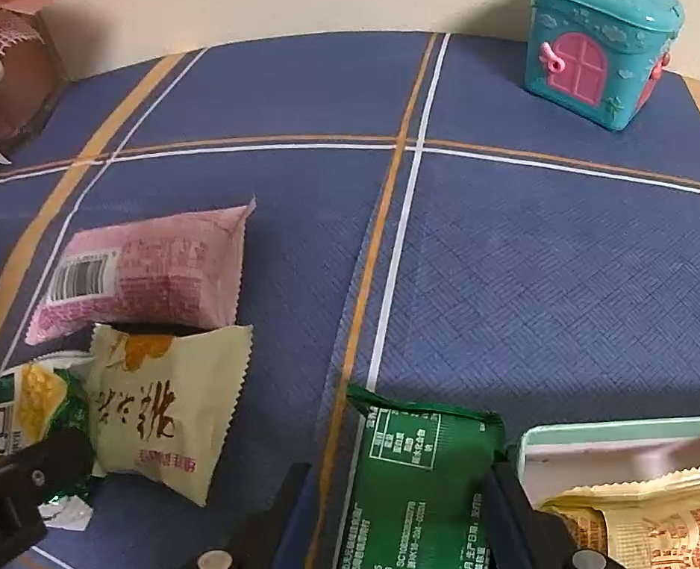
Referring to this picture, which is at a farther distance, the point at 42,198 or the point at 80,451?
the point at 42,198

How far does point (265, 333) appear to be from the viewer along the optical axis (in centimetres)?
17.8

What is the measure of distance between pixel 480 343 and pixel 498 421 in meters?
0.043

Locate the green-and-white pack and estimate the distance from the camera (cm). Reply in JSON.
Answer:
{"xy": [31, 411], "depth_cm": 13.7}

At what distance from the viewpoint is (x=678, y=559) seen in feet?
0.253

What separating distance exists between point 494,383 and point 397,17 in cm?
29.4

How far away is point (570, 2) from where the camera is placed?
188mm

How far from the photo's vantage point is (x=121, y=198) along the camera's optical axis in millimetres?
246

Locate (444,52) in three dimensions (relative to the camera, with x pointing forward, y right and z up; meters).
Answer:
(0.292, 0.062, 0.167)

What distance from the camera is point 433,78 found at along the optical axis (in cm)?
27.1

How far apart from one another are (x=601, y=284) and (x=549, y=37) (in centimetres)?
14.9

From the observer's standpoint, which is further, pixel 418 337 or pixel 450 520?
pixel 418 337

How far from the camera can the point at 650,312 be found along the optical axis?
160 millimetres

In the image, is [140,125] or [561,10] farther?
[140,125]

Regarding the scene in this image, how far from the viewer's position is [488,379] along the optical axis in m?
0.155

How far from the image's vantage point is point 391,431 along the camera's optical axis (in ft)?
0.413

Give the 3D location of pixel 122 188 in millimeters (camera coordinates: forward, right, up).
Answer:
(252, -138, 62)

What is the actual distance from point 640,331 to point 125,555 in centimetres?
22.0
